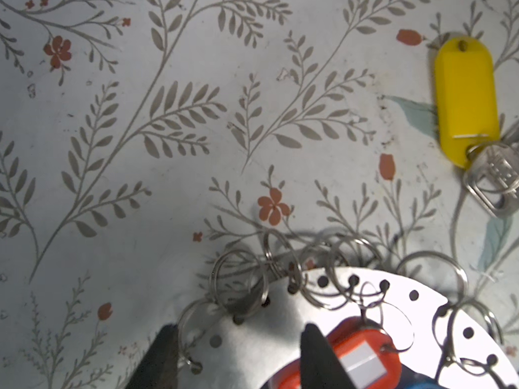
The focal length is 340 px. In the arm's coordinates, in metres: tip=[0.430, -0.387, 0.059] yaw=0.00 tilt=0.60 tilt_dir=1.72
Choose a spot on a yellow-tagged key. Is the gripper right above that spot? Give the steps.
Yellow-tagged key: pixel (467, 112)
Spot straight below the gripper: (244, 303)
Offset right in the image ≈ 0.087 m
Offset up in the image ≈ 0.069 m
Image right, in the arm's axes = (cos(yaw), sin(yaw)) = (cos(0.00), sin(0.00)) = (1.000, 0.000)
Image up, in the arm's axes = (-sin(yaw), cos(yaw)) = (0.000, 1.000)
Move = offset right * image right + offset up * image up = 0.087 * (1.000, 0.000) + 0.069 * (0.000, 1.000) = (0.087, 0.069) m
Target = tip + move = (0.430, -0.387) + (0.087, 0.069) = (0.517, -0.318) m
Distance to move = sqrt(0.087^2 + 0.069^2) = 0.111 m
Lined up (within 0.02 m)? 0.111 >= 0.02, so no
